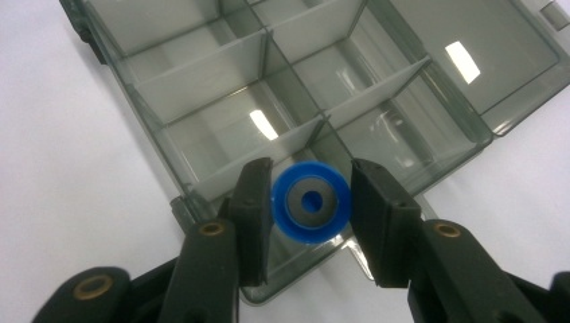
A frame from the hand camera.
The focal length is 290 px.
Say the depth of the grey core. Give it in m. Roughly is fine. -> Approx. 0.09 metres.
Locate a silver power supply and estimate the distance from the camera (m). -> No silver power supply in this image.
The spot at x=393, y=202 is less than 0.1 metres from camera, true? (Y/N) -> Y.
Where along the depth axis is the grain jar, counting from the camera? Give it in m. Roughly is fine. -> Not in this picture.
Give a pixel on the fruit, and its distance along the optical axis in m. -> Not visible.
